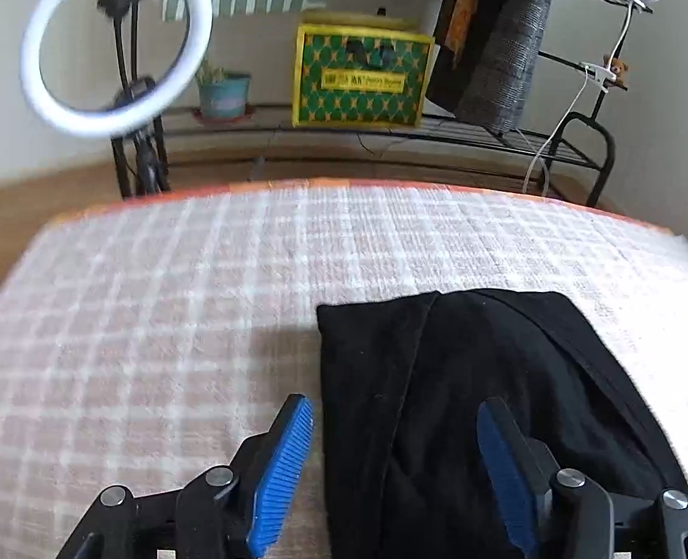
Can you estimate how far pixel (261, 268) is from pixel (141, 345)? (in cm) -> 12.9 cm
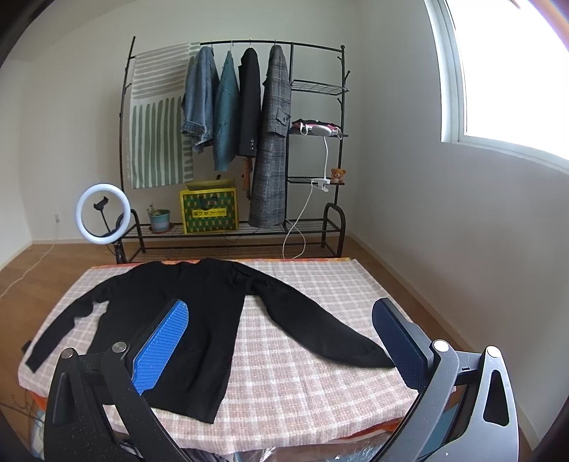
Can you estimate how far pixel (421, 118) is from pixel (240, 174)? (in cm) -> 115.6 cm
